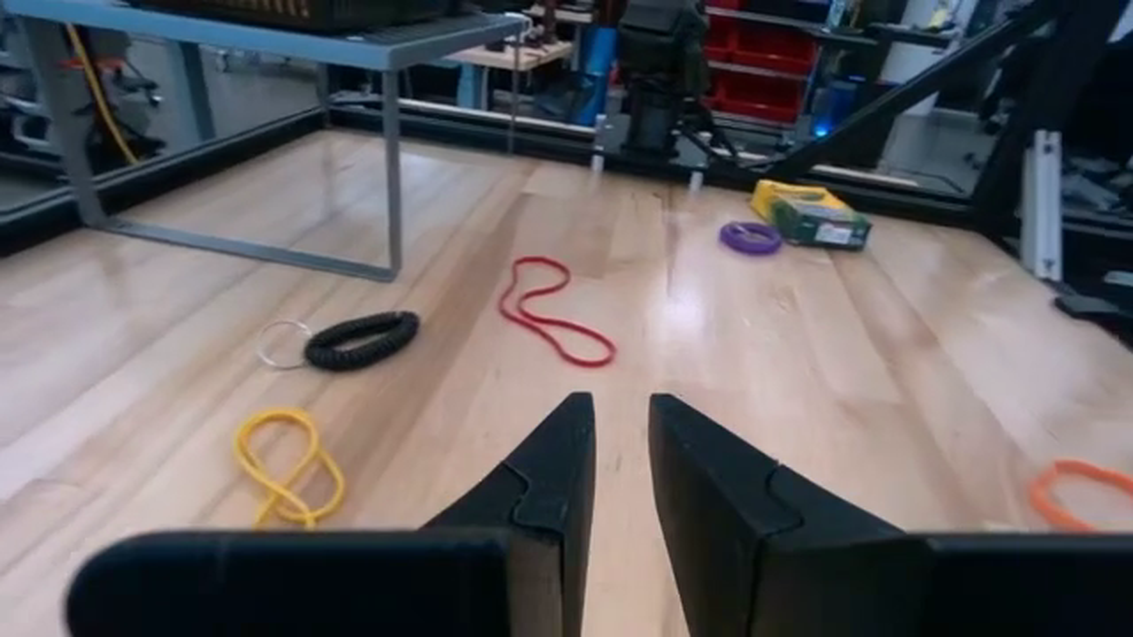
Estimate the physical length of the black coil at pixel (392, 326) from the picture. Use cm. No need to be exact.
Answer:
6 cm.
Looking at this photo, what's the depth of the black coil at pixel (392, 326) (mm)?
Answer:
310 mm.
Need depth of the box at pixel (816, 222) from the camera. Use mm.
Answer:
494 mm.
